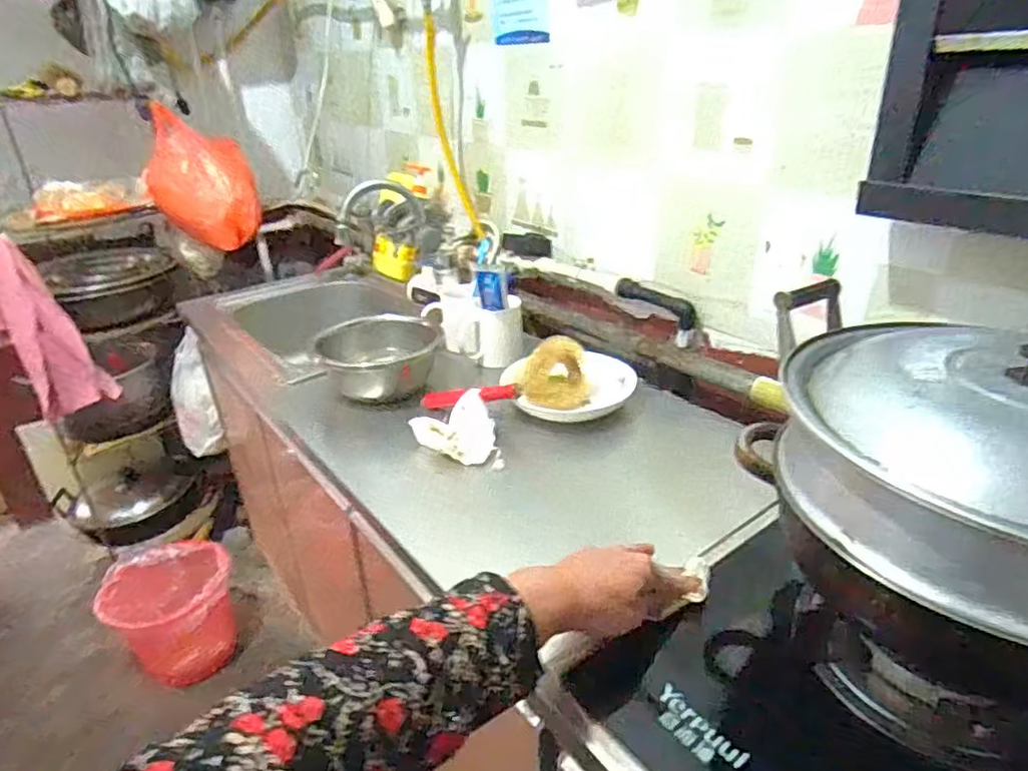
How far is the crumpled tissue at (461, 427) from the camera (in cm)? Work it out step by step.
Edge pixels: (418, 443), (488, 409)
Physical size: about 9.6 cm
Size in pixels = sqrt((488 - 418)^2 + (443 - 409)^2) = 78 px
Focal length: about 620 px
Depth = focal length * physical size / size in pixels = 620 * 9.6 / 78 = 76.3 cm
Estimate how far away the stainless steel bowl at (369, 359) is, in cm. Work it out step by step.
Edge pixels: (312, 343), (441, 343)
Physical size: about 19.2 cm
Size in pixels = 441 - 312 = 129 px
Depth = focal length * physical size / size in pixels = 620 * 19.2 / 129 = 92.3 cm
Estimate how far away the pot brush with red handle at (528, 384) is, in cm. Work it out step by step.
Edge pixels: (423, 396), (589, 395)
Physical size: about 22.2 cm
Size in pixels = sqrt((589 - 423)^2 + (396 - 395)^2) = 166 px
Depth = focal length * physical size / size in pixels = 620 * 22.2 / 166 = 82.9 cm
